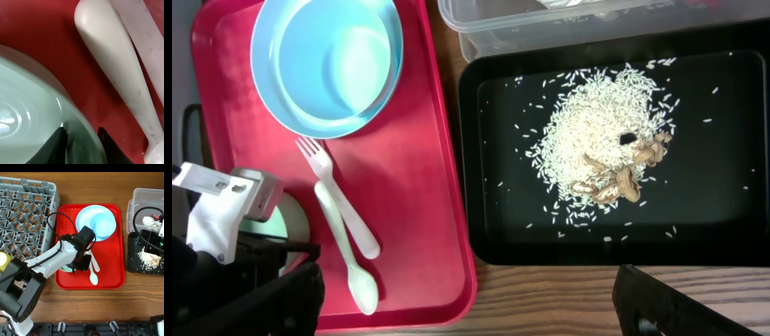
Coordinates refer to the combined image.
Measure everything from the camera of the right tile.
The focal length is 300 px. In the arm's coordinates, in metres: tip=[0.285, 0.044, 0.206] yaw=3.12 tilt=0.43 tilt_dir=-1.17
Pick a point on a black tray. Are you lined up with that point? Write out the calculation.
Black tray: at (499, 188)
Where the gripper would land: (508, 195)
Error right in the picture ~ -0.009 m
Error up in the picture ~ 0.007 m
Picture right, in the arm's axes = (cos(yaw), sin(yaw)) = (cos(3.12), sin(3.12)) = (-1.000, 0.022)
Picture up, in the arm's axes = (-sin(yaw), cos(yaw)) = (-0.022, -1.000)
Move = error right * picture right + error up * picture up = -0.009 * (-1.000, 0.022) + 0.007 * (-0.022, -1.000) = (0.009, -0.007) m
Goal = tip + move = (0.285, 0.044) + (0.009, -0.007) = (0.294, 0.037) m
Length of the move = sqrt(0.009**2 + (-0.007)**2) = 0.011 m
Lined up (within 0.02 m)? 0.011 < 0.02, so yes
